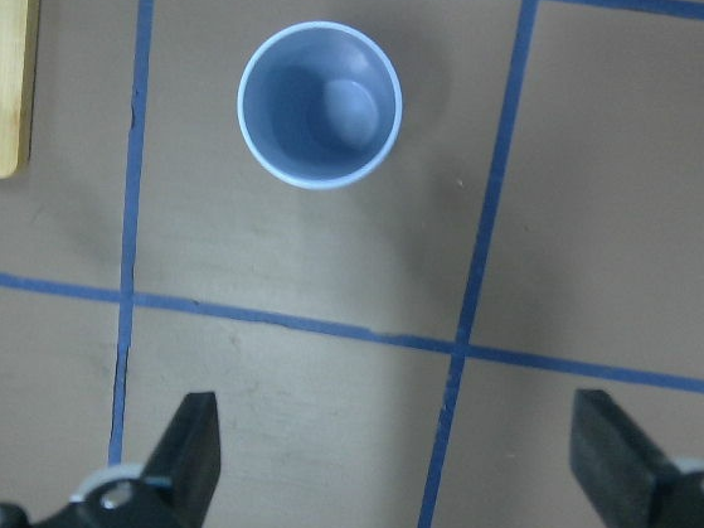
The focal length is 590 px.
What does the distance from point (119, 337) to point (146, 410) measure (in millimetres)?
59

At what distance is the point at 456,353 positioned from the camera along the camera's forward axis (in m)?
0.406

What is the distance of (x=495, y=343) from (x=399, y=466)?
115 mm

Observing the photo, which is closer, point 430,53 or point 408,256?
point 430,53

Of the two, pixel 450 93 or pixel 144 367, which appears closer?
pixel 450 93

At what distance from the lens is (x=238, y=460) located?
438mm

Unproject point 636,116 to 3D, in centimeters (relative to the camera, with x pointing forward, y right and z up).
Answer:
(36.3, 17.6, 9.1)

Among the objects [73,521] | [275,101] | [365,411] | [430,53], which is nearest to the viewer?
[73,521]

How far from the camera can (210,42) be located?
0.375 meters

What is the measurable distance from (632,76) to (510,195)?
101mm

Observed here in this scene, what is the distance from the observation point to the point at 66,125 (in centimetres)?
39.6

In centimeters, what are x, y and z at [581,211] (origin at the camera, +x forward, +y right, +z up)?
(37.8, 14.7, 3.4)

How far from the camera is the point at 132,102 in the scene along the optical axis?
388 mm

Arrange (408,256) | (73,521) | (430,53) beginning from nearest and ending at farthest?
(73,521)
(430,53)
(408,256)

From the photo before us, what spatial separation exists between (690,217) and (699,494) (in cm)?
32.5

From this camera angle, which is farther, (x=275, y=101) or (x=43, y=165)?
(x=43, y=165)

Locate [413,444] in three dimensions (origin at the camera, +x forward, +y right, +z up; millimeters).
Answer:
(423, 44, -129)

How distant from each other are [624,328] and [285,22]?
297mm

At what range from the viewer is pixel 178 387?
1.411ft

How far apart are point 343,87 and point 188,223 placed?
13.9 cm

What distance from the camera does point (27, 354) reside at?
435 millimetres

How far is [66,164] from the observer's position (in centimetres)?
40.2

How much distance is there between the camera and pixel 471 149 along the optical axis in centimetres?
37.6
